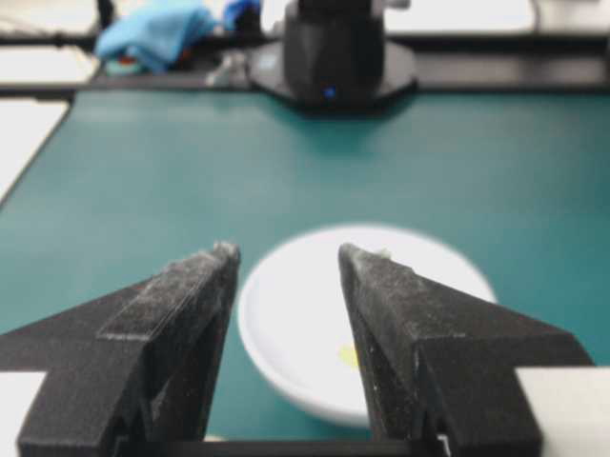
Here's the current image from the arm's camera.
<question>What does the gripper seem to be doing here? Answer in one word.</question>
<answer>Reaching</answer>
<question>I want to know how far the spot at (417, 140) is from the camera.</question>
<answer>26.5 in</answer>
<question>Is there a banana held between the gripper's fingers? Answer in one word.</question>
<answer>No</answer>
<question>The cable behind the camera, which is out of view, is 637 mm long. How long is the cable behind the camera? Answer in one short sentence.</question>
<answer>The cable behind the camera is 637 mm long.</answer>
<question>Length of the straight line joining the spot at (63, 268) and the spot at (187, 35)?</question>
<answer>15.0 in</answer>
<question>I want to know how far the bowl @ (305, 325) is from the camera.</question>
<answer>16.4 in</answer>
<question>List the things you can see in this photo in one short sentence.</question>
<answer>There are two black gripper fingers, a round white plate, a dark green tabletop, a blue cloth and a black robot base or stand.</answer>
